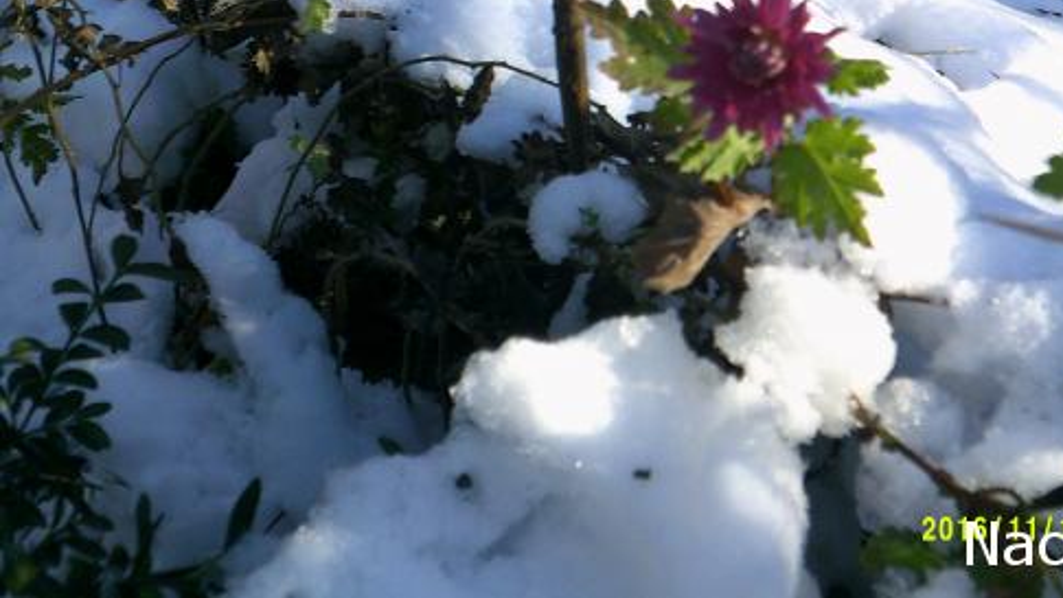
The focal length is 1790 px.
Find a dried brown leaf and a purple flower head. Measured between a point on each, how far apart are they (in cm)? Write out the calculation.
Dried brown leaf: at (691, 235), depth ≈ 69.1 cm
Purple flower head: at (757, 64), depth ≈ 65.6 cm
Offset in the image plane ≈ 6.9 cm
Depth offset = 69.1 - 65.6 = 3.5 cm
Total distance = √(offset in the image plane² + depth offset²) = √(6.9² + 3.5²) = 7.7 cm
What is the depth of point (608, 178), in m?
0.763
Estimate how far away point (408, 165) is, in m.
0.836
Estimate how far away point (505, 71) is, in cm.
85.7
